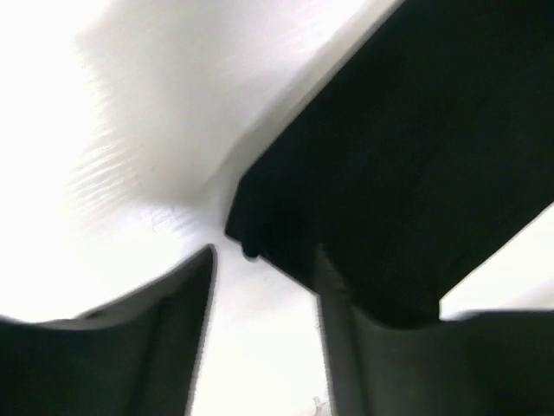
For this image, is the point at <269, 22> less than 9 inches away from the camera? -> Yes.
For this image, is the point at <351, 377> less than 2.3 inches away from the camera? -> No.
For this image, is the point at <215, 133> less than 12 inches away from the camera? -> Yes.
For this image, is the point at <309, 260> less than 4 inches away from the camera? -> No.
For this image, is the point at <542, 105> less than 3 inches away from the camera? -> No.
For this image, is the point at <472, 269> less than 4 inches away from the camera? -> No.
